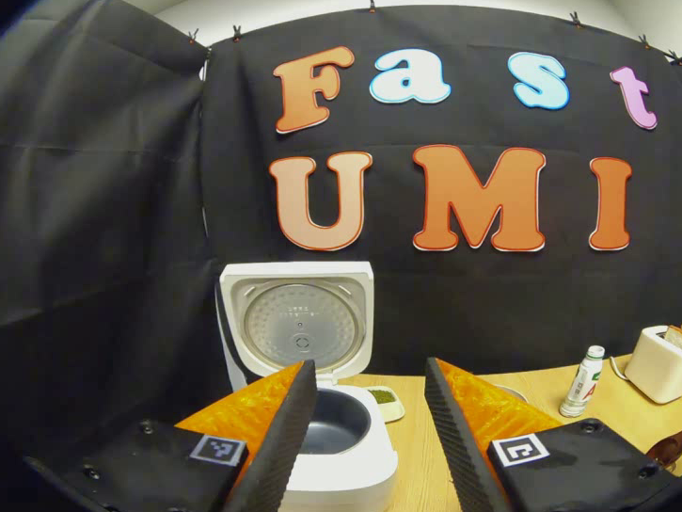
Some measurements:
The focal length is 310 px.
**Question:** If I drew a straight line from the spot at (609, 297) to the spot at (191, 109), how long would it be? Report lengths in cm.
**Answer:** ~149.3 cm

**Question:** which is deeper the spot at (168, 411) or the spot at (205, 243)
**Answer:** The spot at (205, 243), I'd say.

**Question:** Guess how far the spot at (292, 201) is from the lens. Report lengths in cm.
**Answer:** About 89.5 cm from the camera.

**Question:** How far away from the viewer does the spot at (368, 239) sit? Report lengths in cm.
**Answer:** 82.1 cm from the camera.

**Question:** By how much does the camera's distance to the spot at (225, 85) exceed its distance to the spot at (609, 297)? Report lengths in cm.
**Answer:** It's 35.9 cm farther away.

**Question:** Range to the spot at (191, 109)? Report lengths in cm.
**Answer:** Close to 88.4 cm.

